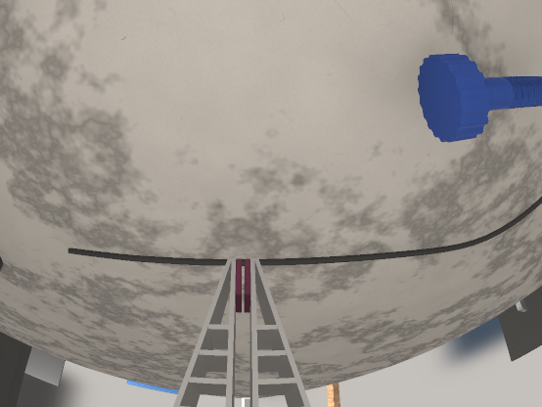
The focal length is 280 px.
(1) Quick one: fingertip distance to the bolt at (467, 93)? Roughly is fine. Tell me briefly.
Solution: About 4 inches.
(2) how far left or right do the fingers have to go to be in line with the surface at (81, 232)
Roughly is fine. Tell me briefly.
Solution: Roughly 4 inches left for the surface at (81, 232).
(3) Checking alignment with the surface at (429, 89): does the arm go left or right? Tell me briefly.
Solution: right
(4) Along the gripper's pointing direction, would the surface at (81, 232) lie beyond a 2 inches advance? Answer yes or no.
Solution: no
